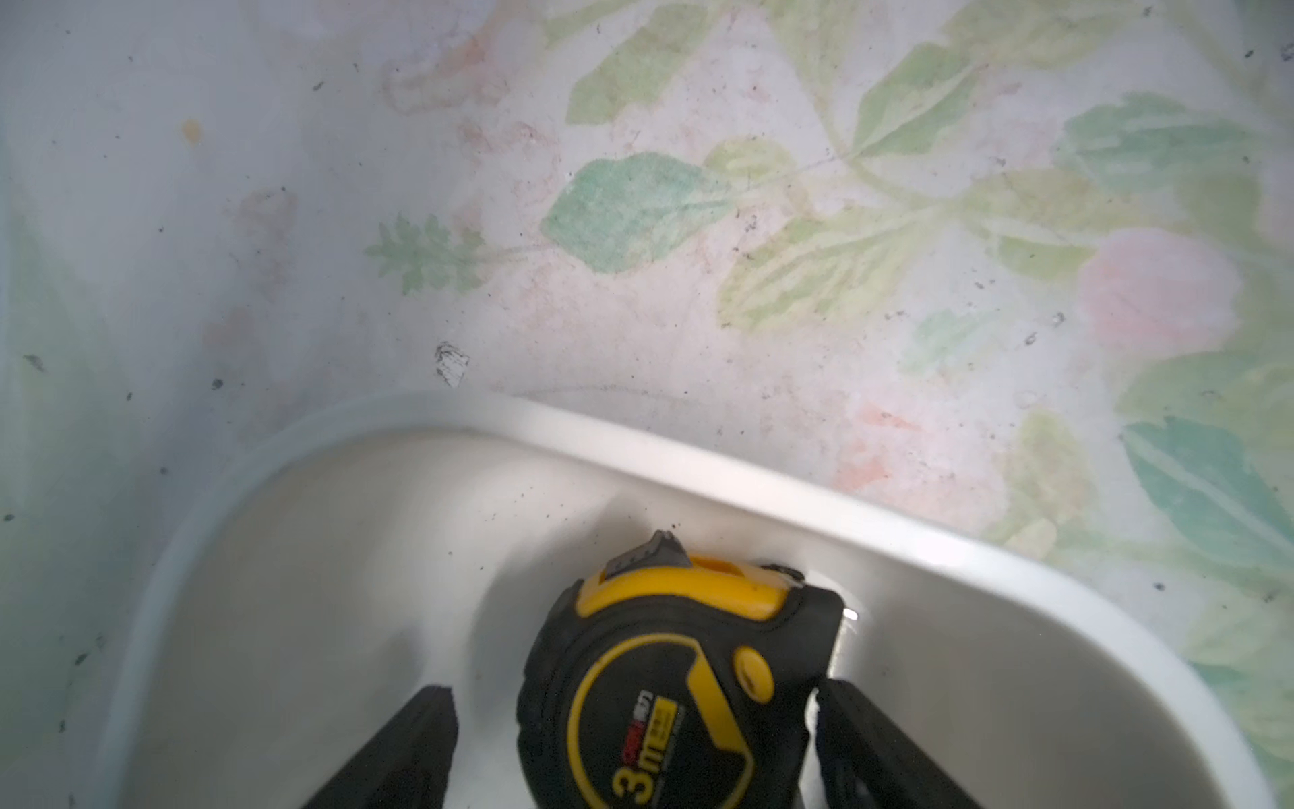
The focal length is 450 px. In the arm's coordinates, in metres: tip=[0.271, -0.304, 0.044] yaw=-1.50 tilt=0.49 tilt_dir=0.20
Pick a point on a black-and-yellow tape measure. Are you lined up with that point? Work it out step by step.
Black-and-yellow tape measure: pixel (671, 685)
Spot straight below the gripper: (632, 690)
Gap right in the image ≈ 0.007 m
Gap up in the image ≈ 0.006 m
Image right, in the arm's axes = (cos(yaw), sin(yaw)) = (cos(-1.50), sin(-1.50)) = (0.071, -0.997)
Image up, in the arm's axes = (-sin(yaw), cos(yaw)) = (0.997, 0.071)
Move = gap right × image right + gap up × image up = 0.007 × (0.071, -0.997) + 0.006 × (0.997, 0.071) = (0.006, -0.007) m
Target = tip + move = (0.271, -0.304) + (0.006, -0.007) = (0.277, -0.311) m
Length of the move = √(0.006² + (-0.007)²) = 0.009 m
Lined up (within 0.02 m)? 0.009 < 0.02, so yes
